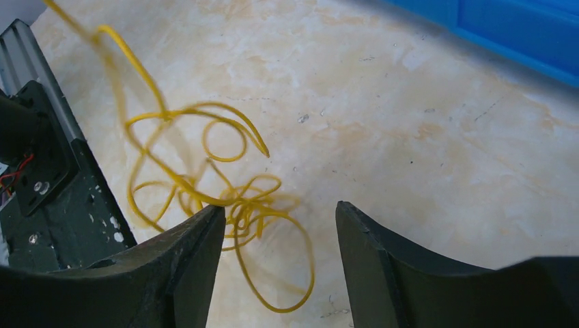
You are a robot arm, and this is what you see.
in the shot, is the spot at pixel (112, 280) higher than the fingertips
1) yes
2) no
2)
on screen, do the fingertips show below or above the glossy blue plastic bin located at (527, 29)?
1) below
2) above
1)
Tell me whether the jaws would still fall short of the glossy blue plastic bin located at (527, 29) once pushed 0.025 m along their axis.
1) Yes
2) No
1)
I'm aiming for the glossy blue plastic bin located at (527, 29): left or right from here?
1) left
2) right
2)
